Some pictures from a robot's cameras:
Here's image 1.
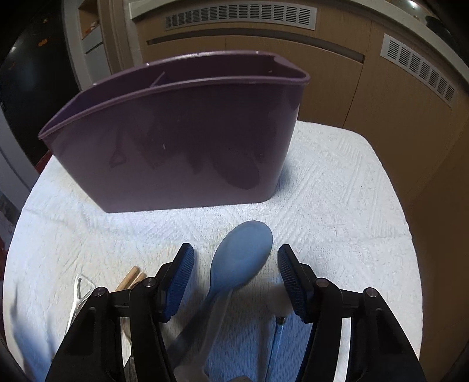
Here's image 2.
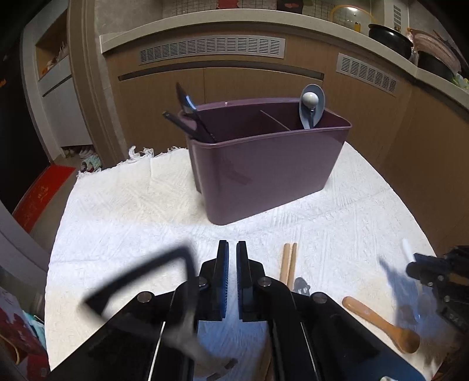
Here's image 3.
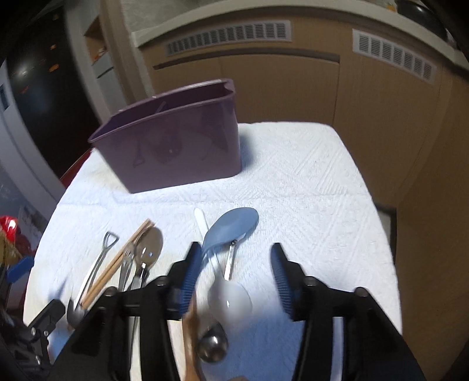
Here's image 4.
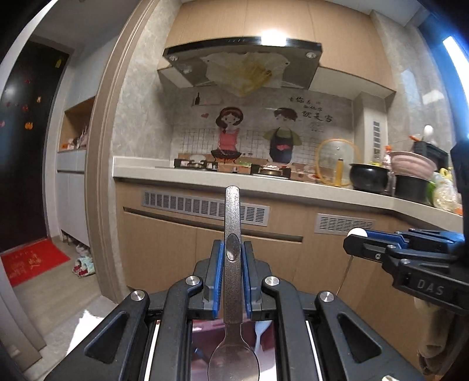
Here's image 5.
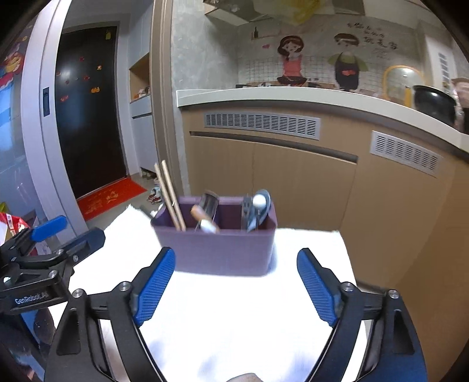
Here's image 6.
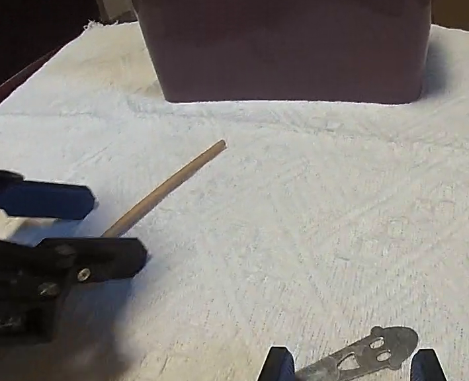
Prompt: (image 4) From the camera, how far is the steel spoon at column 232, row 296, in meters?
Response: 0.097 m

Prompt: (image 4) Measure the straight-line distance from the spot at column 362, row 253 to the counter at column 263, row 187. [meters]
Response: 0.545 m

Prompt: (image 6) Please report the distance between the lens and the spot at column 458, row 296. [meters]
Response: 0.137 m

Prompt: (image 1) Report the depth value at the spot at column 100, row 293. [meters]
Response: 0.061 m

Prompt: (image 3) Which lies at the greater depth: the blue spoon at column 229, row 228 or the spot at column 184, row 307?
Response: the blue spoon at column 229, row 228

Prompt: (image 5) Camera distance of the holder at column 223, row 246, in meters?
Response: 0.254 m

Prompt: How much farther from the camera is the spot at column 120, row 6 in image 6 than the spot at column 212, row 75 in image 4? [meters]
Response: 1.201 m

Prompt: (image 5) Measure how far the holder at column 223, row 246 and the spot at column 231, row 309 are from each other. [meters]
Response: 0.099 m

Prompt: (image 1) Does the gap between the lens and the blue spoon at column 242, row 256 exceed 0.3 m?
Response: nope

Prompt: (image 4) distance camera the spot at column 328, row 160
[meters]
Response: 1.122 m

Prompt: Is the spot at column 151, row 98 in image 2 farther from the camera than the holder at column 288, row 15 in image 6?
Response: yep

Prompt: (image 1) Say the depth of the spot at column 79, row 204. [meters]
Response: 0.154 m

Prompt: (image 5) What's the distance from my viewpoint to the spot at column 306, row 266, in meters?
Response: 0.095 m

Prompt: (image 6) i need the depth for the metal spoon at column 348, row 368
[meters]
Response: 0.130 m

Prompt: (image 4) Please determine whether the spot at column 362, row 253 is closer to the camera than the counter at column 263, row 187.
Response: yep

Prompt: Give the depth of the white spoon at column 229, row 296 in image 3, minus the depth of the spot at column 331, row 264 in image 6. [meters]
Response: -0.023 m

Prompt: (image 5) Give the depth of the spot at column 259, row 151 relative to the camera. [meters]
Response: 0.765 m

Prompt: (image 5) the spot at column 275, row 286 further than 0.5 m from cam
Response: nope

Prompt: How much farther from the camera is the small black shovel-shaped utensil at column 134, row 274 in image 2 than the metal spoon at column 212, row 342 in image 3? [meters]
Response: 0.043 m

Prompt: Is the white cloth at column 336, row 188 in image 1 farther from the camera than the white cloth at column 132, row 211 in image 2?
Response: nope

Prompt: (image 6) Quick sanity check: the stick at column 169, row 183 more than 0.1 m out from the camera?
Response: yep

